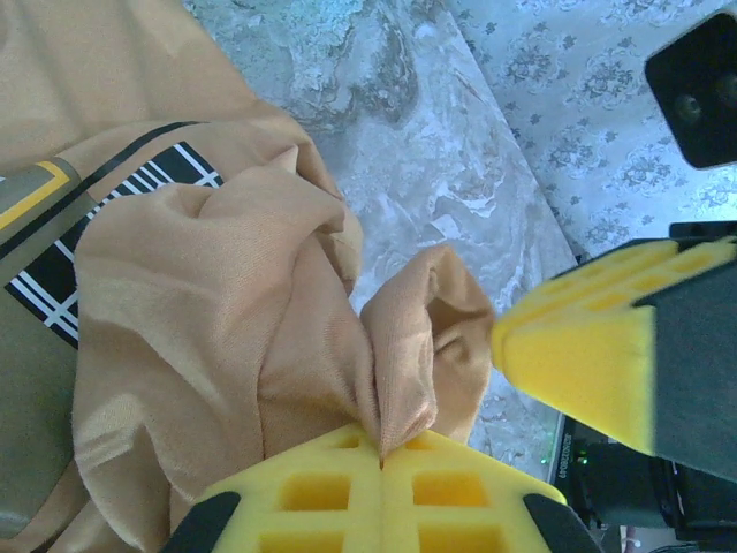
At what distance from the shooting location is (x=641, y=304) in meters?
0.104

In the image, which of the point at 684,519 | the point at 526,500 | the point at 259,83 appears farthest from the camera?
the point at 684,519

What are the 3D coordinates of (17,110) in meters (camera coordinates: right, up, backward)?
(-0.105, 0.049, -0.131)

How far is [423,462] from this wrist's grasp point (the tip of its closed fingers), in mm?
22

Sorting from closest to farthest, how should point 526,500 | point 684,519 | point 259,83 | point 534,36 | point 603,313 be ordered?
point 526,500
point 603,313
point 259,83
point 684,519
point 534,36

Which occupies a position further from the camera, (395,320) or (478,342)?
(478,342)

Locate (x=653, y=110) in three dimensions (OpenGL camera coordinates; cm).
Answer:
(29.9, 17.9, -47.9)

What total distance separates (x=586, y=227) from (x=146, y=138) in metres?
0.556

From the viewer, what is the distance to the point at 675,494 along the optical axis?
0.310 meters

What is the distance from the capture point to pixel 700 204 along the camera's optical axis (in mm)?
509

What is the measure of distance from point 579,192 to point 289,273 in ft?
1.781

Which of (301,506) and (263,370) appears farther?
(263,370)

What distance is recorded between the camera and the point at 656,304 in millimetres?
102

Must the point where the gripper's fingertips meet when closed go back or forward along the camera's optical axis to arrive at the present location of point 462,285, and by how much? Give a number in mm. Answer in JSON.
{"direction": "forward", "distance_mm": 26}

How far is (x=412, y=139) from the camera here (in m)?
0.333

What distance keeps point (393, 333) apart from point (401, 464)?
2.3 centimetres

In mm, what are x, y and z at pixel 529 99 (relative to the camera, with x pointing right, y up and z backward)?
(182, 208, -527)

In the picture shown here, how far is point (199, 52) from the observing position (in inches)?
7.69

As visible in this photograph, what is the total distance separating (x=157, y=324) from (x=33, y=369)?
1.74 inches

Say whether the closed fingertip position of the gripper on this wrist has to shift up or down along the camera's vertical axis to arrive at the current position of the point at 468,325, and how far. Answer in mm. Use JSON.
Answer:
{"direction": "up", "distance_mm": 22}

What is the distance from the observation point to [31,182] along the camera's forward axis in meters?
0.123

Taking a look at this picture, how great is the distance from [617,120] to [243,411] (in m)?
0.543

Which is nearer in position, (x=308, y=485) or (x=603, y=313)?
(x=308, y=485)

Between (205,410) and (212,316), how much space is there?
21 millimetres

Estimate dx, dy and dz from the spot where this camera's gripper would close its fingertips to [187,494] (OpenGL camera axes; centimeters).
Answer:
(-4.2, -1.2, -0.4)

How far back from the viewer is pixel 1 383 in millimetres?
109

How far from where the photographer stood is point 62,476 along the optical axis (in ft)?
0.372
